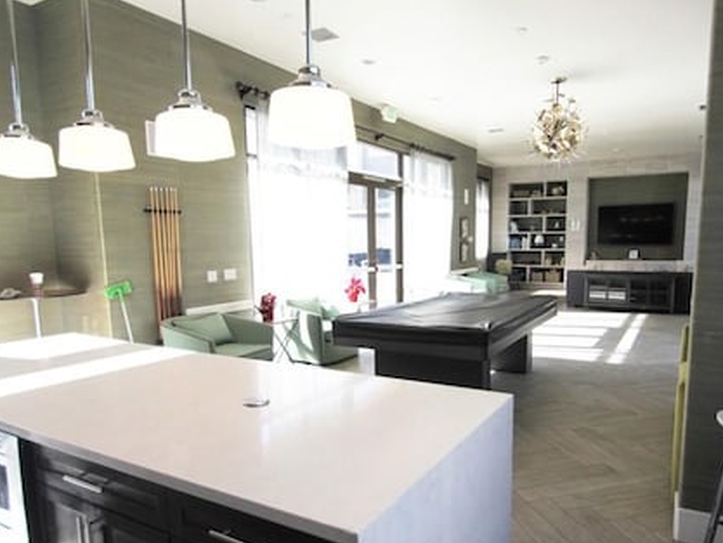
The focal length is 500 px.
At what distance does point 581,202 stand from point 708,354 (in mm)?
9669

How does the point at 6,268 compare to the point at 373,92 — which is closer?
the point at 6,268

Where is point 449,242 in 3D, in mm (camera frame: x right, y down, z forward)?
(1631, -523, 9025)

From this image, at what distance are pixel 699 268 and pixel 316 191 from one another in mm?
4336

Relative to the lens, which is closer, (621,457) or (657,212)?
(621,457)

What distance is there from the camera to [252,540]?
45.5 inches

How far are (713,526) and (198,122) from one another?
8.05 feet

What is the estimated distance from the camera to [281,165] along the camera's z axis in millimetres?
5425

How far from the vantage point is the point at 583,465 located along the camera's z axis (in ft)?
9.70

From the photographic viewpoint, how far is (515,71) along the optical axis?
211 inches

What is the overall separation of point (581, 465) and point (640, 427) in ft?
2.91

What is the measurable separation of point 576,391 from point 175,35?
4633 millimetres

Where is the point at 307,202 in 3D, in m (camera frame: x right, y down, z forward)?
(-0.57, -0.76, 5.73)

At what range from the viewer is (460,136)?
29.2 ft

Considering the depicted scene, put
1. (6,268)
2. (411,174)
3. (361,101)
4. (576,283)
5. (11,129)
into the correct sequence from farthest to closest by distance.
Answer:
(576,283)
(411,174)
(361,101)
(6,268)
(11,129)

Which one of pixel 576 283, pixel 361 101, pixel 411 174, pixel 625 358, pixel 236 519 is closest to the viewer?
pixel 236 519

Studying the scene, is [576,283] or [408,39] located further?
[576,283]

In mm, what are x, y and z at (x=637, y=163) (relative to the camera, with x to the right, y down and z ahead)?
(5981, -2320, 10475)

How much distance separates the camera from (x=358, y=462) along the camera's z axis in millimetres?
1258

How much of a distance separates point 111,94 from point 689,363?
168 inches

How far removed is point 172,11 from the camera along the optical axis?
430 centimetres

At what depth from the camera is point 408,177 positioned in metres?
7.89

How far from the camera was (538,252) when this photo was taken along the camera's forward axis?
11.9 metres
